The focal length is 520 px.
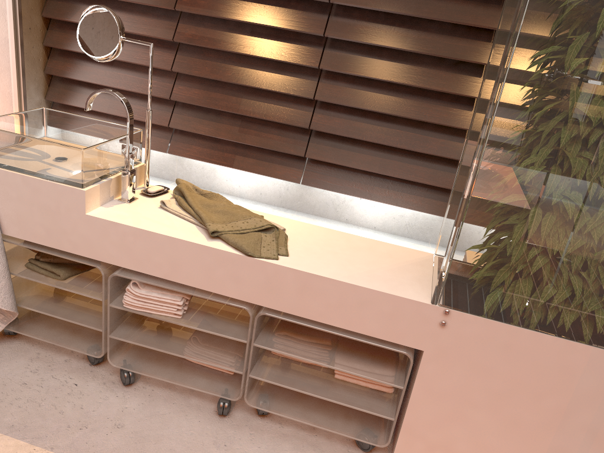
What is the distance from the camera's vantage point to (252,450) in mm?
1644

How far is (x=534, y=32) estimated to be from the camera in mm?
1140

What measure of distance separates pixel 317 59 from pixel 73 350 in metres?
2.20

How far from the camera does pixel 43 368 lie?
184 centimetres

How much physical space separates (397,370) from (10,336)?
1.43 metres

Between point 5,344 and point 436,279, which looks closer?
point 436,279

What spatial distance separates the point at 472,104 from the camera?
3.13 m

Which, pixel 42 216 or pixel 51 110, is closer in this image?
pixel 42 216

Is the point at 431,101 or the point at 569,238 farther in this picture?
the point at 431,101

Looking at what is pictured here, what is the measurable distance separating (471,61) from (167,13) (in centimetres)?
195

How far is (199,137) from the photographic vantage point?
12.0 ft

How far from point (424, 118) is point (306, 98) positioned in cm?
77

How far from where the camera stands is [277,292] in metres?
1.54

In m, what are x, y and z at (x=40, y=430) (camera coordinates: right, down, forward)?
(-0.80, 0.62, 1.59)

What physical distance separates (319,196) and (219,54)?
1.16m

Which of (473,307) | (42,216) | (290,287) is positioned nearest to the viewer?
(473,307)

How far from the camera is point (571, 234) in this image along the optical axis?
1268 mm

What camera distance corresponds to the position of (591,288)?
1300 millimetres

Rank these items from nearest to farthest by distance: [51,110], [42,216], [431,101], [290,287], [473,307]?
[473,307], [290,287], [42,216], [51,110], [431,101]

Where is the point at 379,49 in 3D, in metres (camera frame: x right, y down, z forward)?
(0.47, -1.07, 3.17)

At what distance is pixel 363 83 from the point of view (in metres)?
3.25

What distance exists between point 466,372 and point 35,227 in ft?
4.61

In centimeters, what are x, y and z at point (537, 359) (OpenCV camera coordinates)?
(63, 36, 141)
